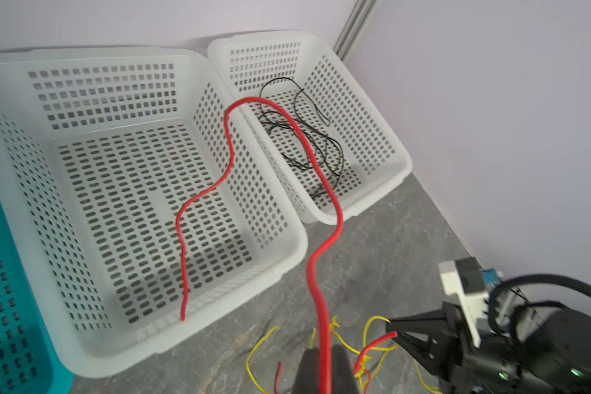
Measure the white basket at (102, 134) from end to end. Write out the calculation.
Real span ≈ 35.6 cm
Opposite edges: (86, 48), (196, 331)
Span in the image = √((196 − 86)² + (331 − 48)²) = 304 px
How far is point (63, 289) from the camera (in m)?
0.260
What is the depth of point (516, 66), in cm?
53.1
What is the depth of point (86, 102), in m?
0.381
